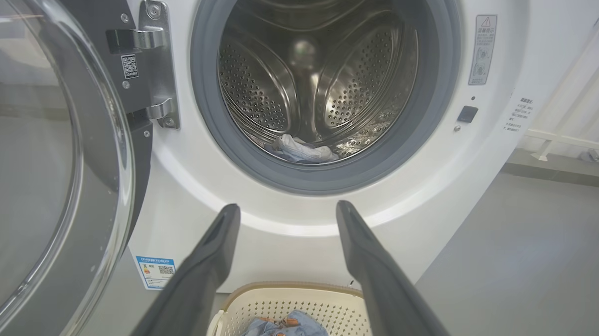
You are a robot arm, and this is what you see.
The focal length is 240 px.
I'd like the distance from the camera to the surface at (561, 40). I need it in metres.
0.278 m.
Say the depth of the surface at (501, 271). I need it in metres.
0.727 m.
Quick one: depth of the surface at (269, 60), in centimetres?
61.9 cm.
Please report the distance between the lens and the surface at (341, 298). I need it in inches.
17.8 in.
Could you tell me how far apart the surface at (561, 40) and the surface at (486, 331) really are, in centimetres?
62.1 cm.
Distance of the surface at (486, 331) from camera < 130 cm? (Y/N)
Y.
